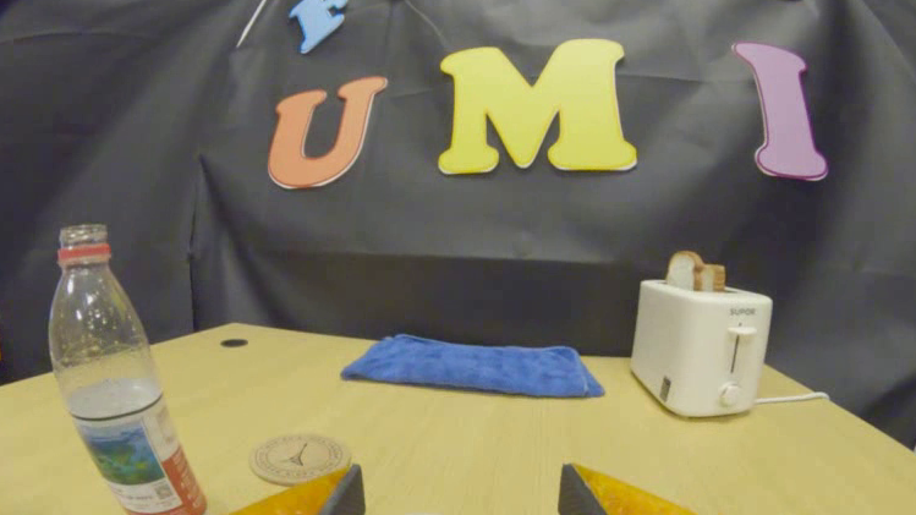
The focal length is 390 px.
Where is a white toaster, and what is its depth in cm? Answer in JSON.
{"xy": [700, 343], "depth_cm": 38.2}
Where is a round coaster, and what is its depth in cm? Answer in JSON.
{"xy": [297, 456], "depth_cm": 30.5}
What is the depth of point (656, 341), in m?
0.49
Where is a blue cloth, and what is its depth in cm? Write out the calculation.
Position in the image: (406, 359)
Edges: (359, 357), (591, 374)
Span in the image = sqrt((591 - 359)^2 + (374 - 357)^2) = 233 px
Actual span ≈ 35.6 cm
Distance = focal length * actual span / span in the image = 390 * 35.6 / 233 = 59.6 cm
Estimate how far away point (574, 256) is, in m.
0.63
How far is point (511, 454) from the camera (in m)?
0.34
